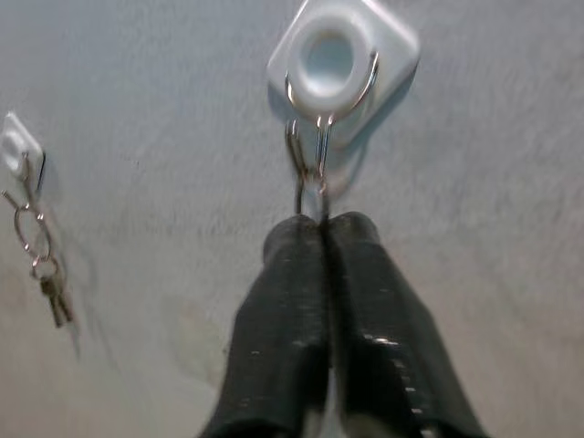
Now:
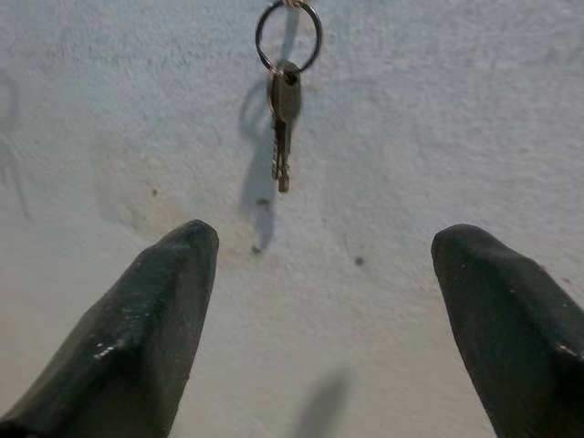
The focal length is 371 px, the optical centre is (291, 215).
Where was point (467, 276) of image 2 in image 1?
on the gripper
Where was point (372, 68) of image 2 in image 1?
[432, 228]
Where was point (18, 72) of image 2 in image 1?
[93, 245]
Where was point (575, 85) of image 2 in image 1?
out of view
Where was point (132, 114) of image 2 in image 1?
[192, 278]
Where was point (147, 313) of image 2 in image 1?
on the gripper
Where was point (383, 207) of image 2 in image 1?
[482, 377]
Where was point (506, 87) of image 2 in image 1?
out of view
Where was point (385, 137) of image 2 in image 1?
[465, 300]
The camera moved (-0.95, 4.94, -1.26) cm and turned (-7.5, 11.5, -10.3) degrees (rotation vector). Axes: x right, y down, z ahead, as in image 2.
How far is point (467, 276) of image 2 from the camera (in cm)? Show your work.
Match in image 1: it moves with the camera, so can't triangulate
Estimated depth ~ 8.3 cm
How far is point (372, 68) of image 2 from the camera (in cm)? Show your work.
Match in image 1: (432, 228)
Lens distortion: small
Corrected for the turn = (432, 228) rotated by (7.5, -11.5, 10.3) degrees = (352, 197)
Shift in y = 197 - 68 = 129 px
Pixels from centre = 197 - 215 = -18 px
Depth = (focal length * move down - pixels from centre * move ahead) / shift = (371 * 4.94 - (-18) * (-1.26)) / 129 = (1832.74 - 22.68) / 129 = 1810.06 / 129 = 14.0 cm
